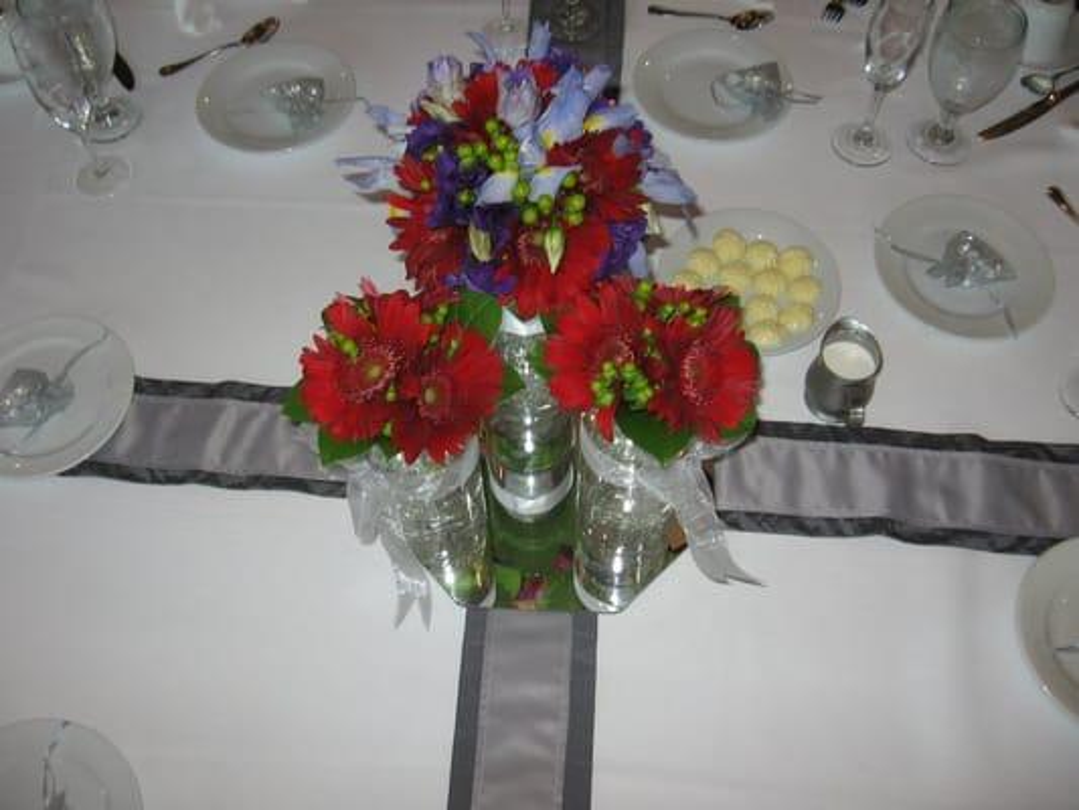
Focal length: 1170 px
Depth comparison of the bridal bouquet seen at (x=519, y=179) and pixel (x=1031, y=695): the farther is pixel (x=1031, y=695).
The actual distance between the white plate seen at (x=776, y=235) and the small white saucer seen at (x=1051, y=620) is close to 44.8 cm.
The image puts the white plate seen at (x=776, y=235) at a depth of 118.1 cm.
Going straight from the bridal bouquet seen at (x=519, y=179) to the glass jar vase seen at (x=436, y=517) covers 34.8 cm.
